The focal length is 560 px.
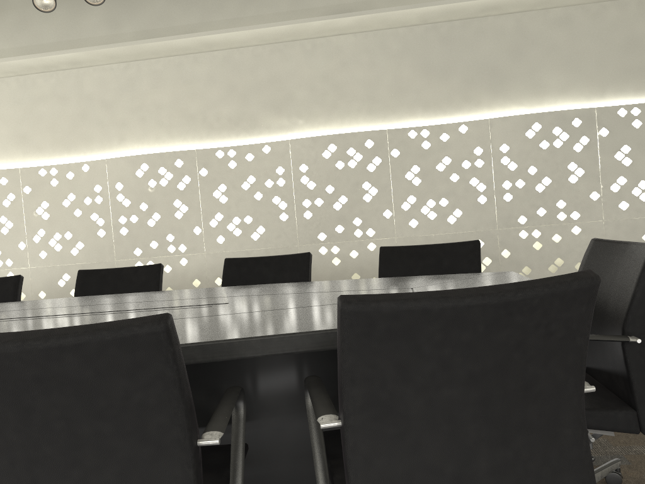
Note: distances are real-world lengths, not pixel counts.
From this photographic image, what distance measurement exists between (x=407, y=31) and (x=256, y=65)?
95 cm

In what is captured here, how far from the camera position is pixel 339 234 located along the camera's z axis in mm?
3420

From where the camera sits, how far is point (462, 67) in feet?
11.0

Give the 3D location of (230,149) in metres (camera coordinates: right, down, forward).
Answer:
(-0.57, -0.58, 3.48)

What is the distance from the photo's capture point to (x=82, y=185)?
11.8 feet

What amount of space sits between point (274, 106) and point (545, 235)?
1.81m

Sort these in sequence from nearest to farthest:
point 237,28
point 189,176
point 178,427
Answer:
point 178,427 → point 237,28 → point 189,176

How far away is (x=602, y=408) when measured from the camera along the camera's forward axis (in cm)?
133

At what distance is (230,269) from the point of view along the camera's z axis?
251 cm

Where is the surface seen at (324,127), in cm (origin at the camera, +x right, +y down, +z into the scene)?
(1, -71, 346)

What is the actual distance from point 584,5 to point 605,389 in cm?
264

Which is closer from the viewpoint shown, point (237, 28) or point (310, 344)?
point (310, 344)

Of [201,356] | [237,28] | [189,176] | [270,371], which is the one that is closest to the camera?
[201,356]

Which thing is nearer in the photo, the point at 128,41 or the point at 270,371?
the point at 270,371

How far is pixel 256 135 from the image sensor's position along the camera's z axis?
3.51m

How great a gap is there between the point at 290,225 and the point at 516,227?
4.41ft

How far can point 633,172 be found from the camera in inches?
126

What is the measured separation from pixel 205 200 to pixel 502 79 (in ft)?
6.38

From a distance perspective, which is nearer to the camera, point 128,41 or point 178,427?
point 178,427

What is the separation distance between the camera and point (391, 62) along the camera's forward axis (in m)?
3.40

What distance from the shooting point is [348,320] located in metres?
0.81

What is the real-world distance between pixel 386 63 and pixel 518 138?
0.91m

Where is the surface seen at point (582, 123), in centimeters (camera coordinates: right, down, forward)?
(149, -68, 321)
